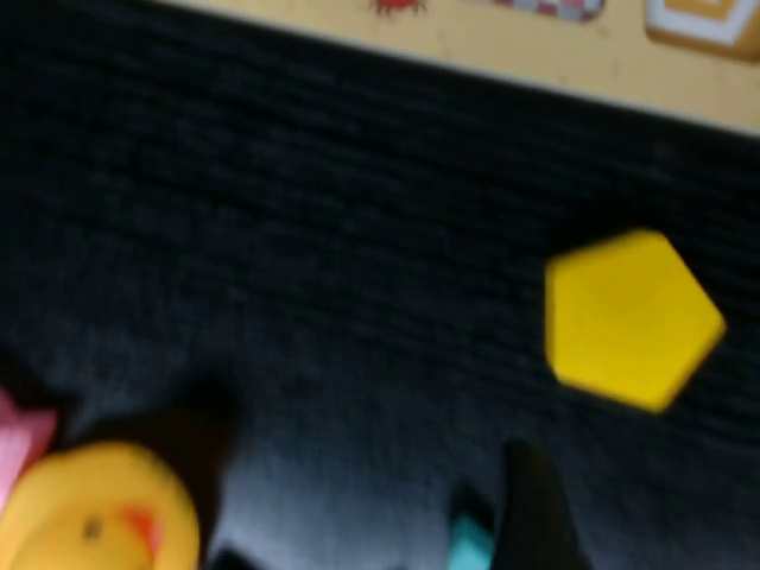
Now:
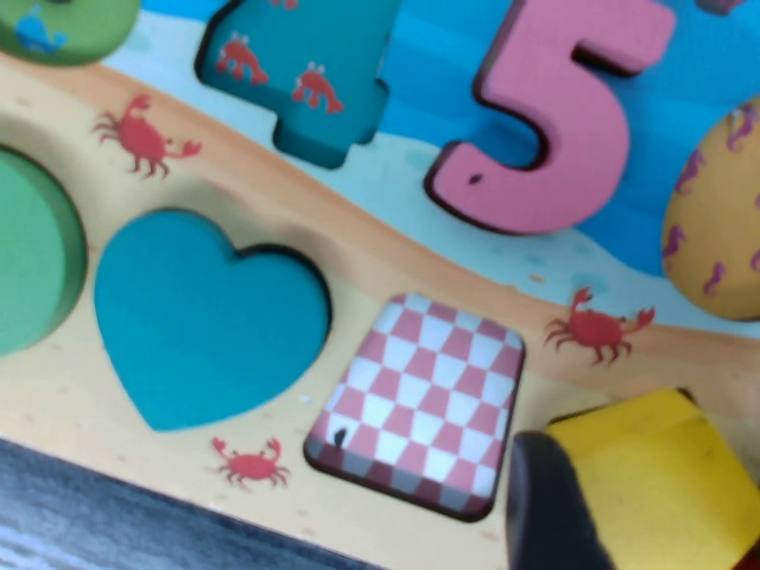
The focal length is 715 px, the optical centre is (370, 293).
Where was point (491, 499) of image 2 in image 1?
[602, 1]
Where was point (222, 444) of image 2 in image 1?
out of view
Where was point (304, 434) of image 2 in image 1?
out of view
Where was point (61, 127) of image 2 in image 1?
out of view
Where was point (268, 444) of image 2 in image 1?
out of view
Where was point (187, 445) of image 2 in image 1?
out of view
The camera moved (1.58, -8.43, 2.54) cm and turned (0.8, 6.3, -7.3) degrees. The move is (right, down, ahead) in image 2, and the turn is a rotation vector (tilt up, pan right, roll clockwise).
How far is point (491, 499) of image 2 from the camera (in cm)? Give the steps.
Same point in image 1: (602, 1)
Lens distortion: small
With the camera's turn undone = (602, 1) rotated by (-0.8, -6.3, 7.3) degrees = (550, 47)
Disparity in y = 47 - 499 = -452 px
Pixels from centre = 47 - 293 = -246 px
Depth = (focal length * move down - pixels from centre * move ahead) / disparity = (715 * (-8.43) - (-246) * 2.54) / (-452) = (-6027.45 - (-624.84)) / (-452) = -5402.61 / (-452) = 12.0 cm
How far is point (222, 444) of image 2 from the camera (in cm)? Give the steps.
Same point in image 1: out of view, so can't triangulate
Depth by eye ~ 11.7 cm
